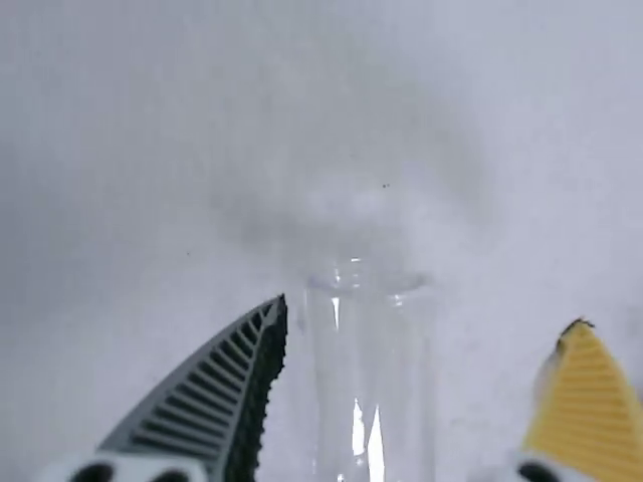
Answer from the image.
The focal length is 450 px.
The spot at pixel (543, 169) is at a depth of 6 inches.
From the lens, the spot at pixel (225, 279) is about 6 inches away.
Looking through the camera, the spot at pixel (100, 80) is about 5 inches away.
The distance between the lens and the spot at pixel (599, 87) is 5 inches.
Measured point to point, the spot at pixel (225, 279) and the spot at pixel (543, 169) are 4 inches apart.
